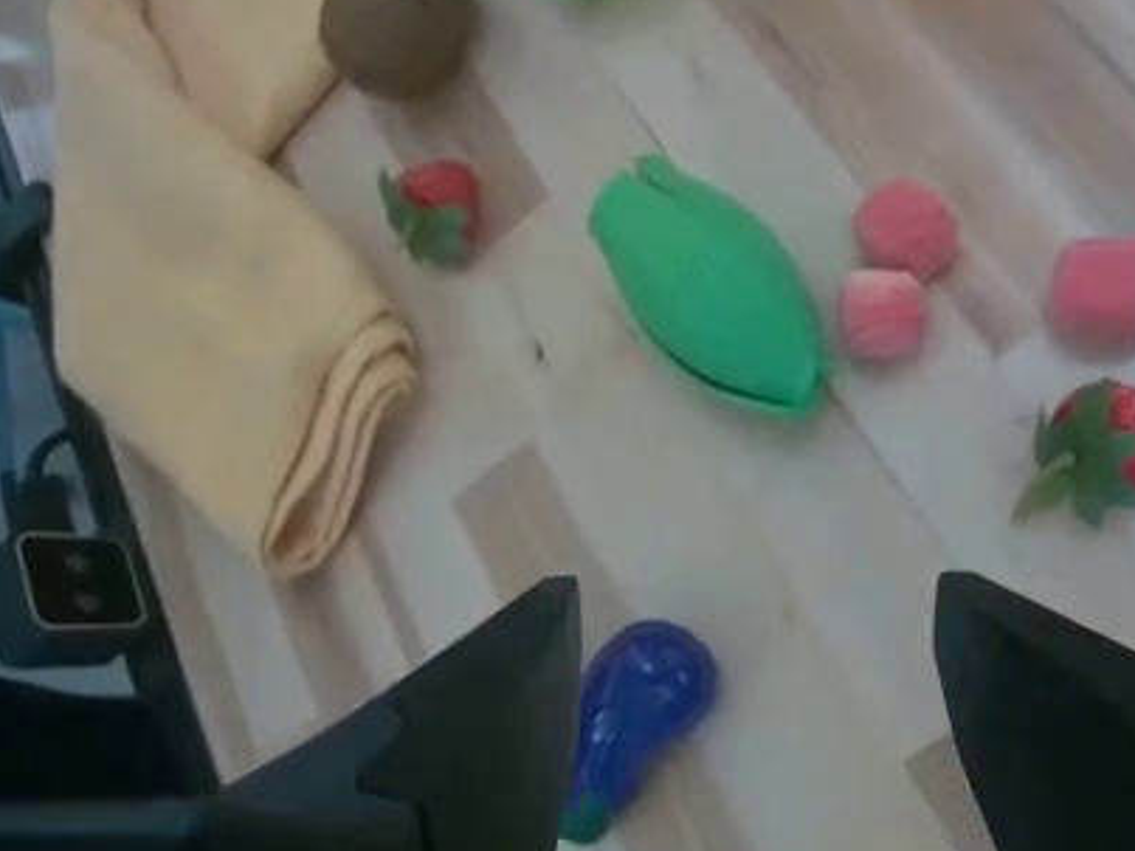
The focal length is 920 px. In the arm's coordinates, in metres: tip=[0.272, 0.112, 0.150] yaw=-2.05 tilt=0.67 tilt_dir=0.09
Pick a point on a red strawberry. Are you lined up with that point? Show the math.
Red strawberry: pixel (1105, 443)
Spot straight below the gripper: (938, 619)
Error right in the picture ≈ 0.046 m
Error up in the picture ≈ 0.042 m
Picture right, in the arm's axes = (cos(yaw), sin(yaw)) = (cos(-2.05), sin(-2.05)) = (-0.461, -0.887)
Picture up, in the arm's axes = (-sin(yaw), cos(yaw)) = (0.887, -0.461)
Move = error right · picture right + error up · picture up = 0.046 · (-0.461, -0.887) + 0.042 · (0.887, -0.461) = (0.016, -0.060) m
New position = tip + move = (0.272, 0.112) + (0.016, -0.060) = (0.288, 0.052) m
Distance to move = √(0.016² + (-0.060)²) = 0.062 m
Lined up (within 0.02 m)? 0.062 ≥ 0.02, so no
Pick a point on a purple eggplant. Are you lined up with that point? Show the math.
Purple eggplant: pixel (654, 674)
Spot straight below the gripper: (938, 619)
Error right in the picture ≈ -0.077 m
Error up in the picture ≈ -0.016 m
Picture right, in the arm's axes = (cos(yaw), sin(yaw)) = (cos(-2.05), sin(-2.05)) = (-0.461, -0.887)
Picture up, in the arm's axes = (-sin(yaw), cos(yaw)) = (0.887, -0.461)
Move = error right · picture right + error up · picture up = -0.077 · (-0.461, -0.887) + (-0.016) · (0.887, -0.461) = (0.021, 0.076) m
New position = tip + move = (0.272, 0.112) + (0.021, 0.076) = (0.293, 0.188) m
Distance to move = √(0.021² + 0.076²) = 0.079 m
Lined up (within 0.02 m)? 0.079 ≥ 0.02, so no
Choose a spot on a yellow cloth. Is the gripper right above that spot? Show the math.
Yellow cloth: pixel (235, 350)
Spot straight below the gripper: (938, 619)
Error right in the picture ≈ -0.262 m
Error up in the picture ≈ 0.103 m
Picture right, in the arm's axes = (cos(yaw), sin(yaw)) = (cos(-2.05), sin(-2.05)) = (-0.461, -0.887)
Picture up, in the arm's axes = (-sin(yaw), cos(yaw)) = (0.887, -0.461)
Move = error right · picture right + error up · picture up = -0.262 · (-0.461, -0.887) + 0.103 · (0.887, -0.461) = (0.212, 0.185) m
New position = tip + move = (0.272, 0.112) + (0.212, 0.185) = (0.484, 0.297) m
Distance to move = √(0.212² + 0.185²) = 0.281 m
Lined up (within 0.02 m)? 0.281 ≥ 0.02, so no
